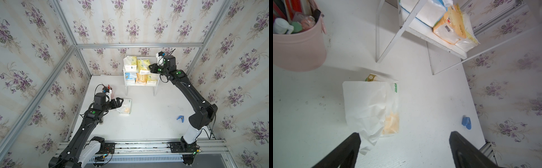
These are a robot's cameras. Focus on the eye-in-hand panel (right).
Operator: how far in front of the tool tip is the mostly white pack at 392,102, along the approach
Roughly is fine.
Robot: approximately 14 centimeters
Operator: How far do the fingertips need to slide left or right to match up with the mostly white pack at 392,102? Roughly is fine.
Robot: left by 4 centimeters
